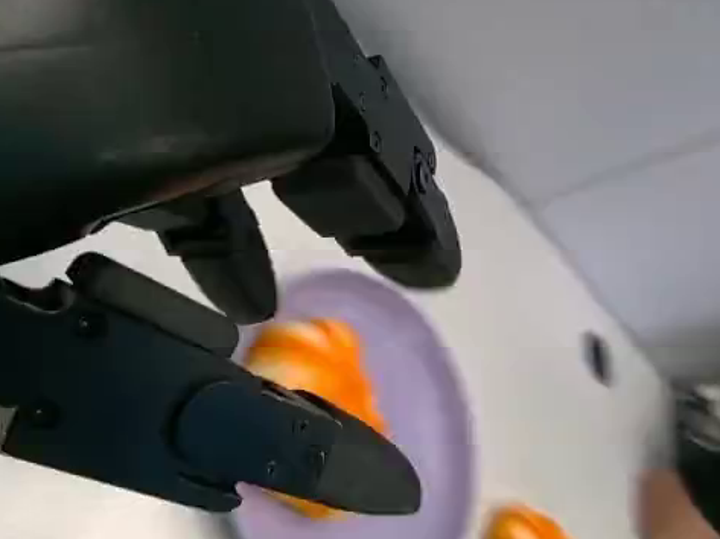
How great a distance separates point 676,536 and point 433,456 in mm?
386

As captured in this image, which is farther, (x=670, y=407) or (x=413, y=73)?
(x=670, y=407)

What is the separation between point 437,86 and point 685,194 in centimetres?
25.9

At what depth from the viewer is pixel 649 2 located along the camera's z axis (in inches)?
18.04

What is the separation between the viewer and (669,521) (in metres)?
0.615

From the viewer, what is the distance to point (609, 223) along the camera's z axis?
0.632 m

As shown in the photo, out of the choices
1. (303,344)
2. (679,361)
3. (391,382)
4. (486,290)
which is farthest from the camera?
(679,361)

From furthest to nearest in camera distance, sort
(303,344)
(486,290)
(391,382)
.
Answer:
1. (486,290)
2. (391,382)
3. (303,344)

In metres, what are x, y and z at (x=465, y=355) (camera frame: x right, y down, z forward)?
(0.083, 0.069, 0.475)

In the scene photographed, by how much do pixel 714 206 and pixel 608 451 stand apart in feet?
0.868

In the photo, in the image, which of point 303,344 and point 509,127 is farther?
point 509,127

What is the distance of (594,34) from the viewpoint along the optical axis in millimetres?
485

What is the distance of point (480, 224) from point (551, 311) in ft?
0.422

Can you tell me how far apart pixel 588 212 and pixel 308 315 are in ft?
1.271

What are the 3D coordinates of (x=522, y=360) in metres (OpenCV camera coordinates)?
(0.146, 0.082, 0.540)

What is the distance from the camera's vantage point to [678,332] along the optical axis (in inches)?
29.05

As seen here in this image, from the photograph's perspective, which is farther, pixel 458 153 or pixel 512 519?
pixel 458 153

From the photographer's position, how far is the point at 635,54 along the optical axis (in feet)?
1.609

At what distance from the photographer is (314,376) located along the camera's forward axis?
297 millimetres

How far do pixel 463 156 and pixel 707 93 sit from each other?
208 mm

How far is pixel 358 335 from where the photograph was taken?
0.385m

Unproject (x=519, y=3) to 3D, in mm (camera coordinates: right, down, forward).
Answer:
(125, -208, 482)

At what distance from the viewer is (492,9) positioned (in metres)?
0.491
